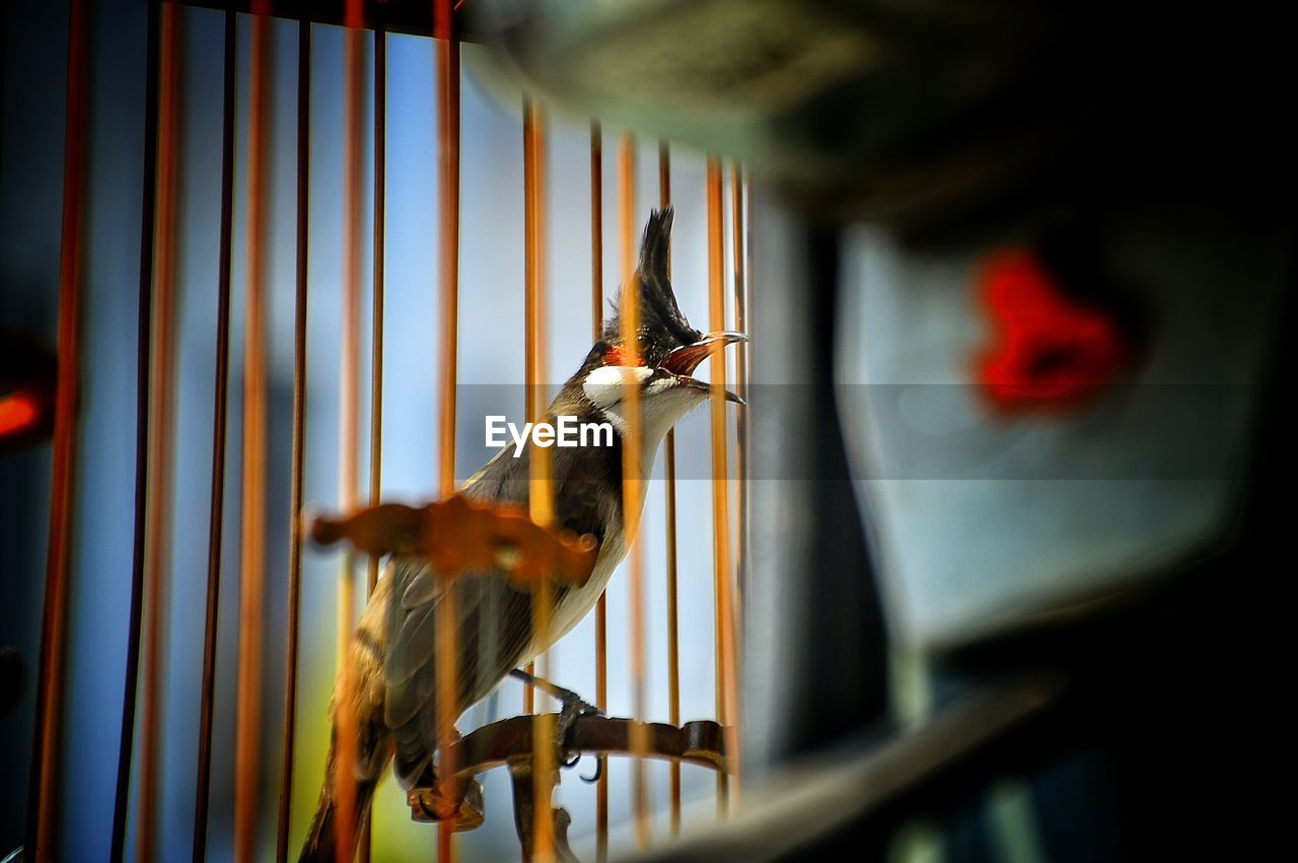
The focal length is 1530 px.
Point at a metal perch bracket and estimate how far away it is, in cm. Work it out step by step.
Location: (519, 764)
Edges: (408, 794), (724, 729)
Size in the image = √((724 - 408)² + (794 - 729)²) = 323 px
Real size ≈ 8.5 cm
Distance from the camera = focal length × real size / size in the image = 1530 × 8.5 / 323 = 40.3 cm
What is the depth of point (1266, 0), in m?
0.437
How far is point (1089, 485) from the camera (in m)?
0.439
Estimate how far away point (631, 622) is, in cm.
42.0
